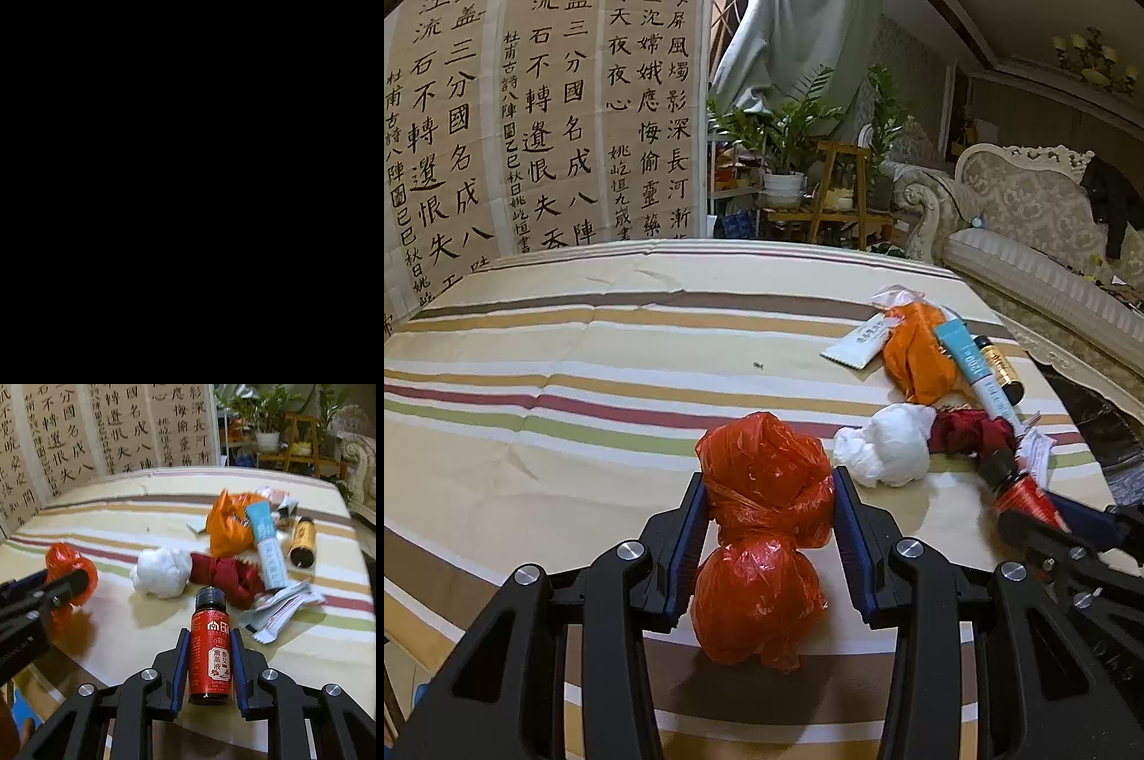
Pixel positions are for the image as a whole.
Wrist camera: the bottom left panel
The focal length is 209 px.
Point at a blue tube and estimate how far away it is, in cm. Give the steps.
Pixel: (270, 549)
Opposite edges: (257, 549), (279, 543)
Span in pixels = sqrt((279 - 257)^2 + (549 - 543)^2) = 23 px
Actual span ≈ 2.0 cm
Depth = focal length * actual span / span in pixels = 209 * 2.0 / 23 = 18.2 cm
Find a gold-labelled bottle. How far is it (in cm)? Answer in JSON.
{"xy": [302, 541], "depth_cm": 17.4}
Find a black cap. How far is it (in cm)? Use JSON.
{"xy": [210, 597], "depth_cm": 12.9}
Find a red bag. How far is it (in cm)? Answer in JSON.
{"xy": [70, 565], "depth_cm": 12.7}
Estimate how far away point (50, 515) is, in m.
0.39
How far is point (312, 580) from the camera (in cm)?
16.9
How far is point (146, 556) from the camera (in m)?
0.16
